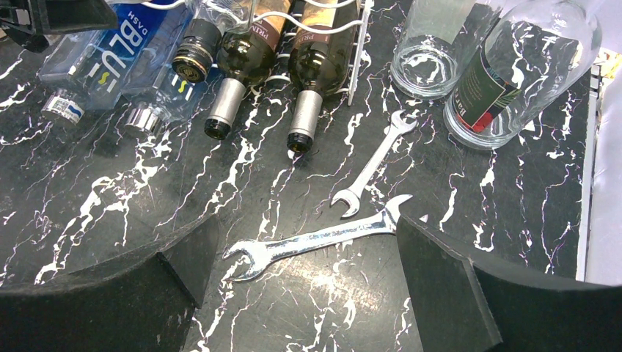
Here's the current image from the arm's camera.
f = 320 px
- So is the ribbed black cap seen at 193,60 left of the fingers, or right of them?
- left
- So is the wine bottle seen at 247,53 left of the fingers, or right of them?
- left
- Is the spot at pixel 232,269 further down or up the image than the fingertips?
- down
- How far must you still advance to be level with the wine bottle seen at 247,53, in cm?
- ~26.8 centimetres
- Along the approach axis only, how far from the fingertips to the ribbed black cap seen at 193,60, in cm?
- ~15.9 centimetres
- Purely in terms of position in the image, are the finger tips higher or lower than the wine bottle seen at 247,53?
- lower
